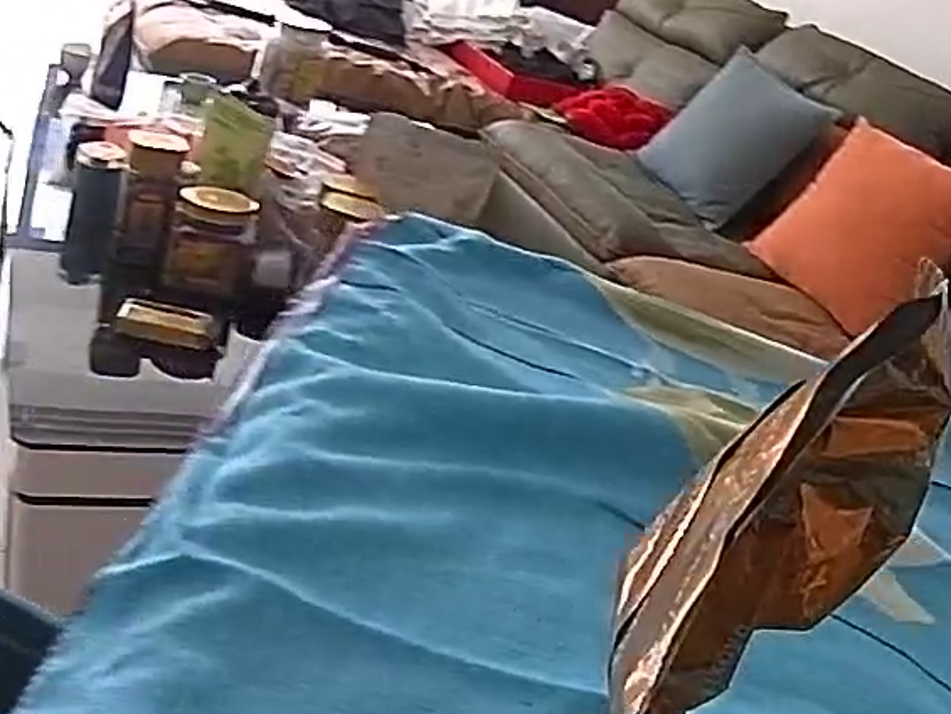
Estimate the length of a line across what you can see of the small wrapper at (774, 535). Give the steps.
Real span ≈ 6.1 cm
Endpoints: (612, 711), (948, 348)
Span in the image = √((948 − 612)² + (711 − 348)²) = 495 px
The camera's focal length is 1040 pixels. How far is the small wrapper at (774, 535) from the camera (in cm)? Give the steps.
Distance from the camera = focal length × real span / span in the image = 1040 × 6.1 / 495 = 12.8 cm
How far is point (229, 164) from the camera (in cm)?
109.1
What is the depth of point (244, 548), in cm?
24.3
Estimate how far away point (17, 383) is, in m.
0.81
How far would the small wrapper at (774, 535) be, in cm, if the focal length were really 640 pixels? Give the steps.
Distance from the camera = focal length × real span / span in the image = 640 × 6.1 / 495 = 7.9 cm
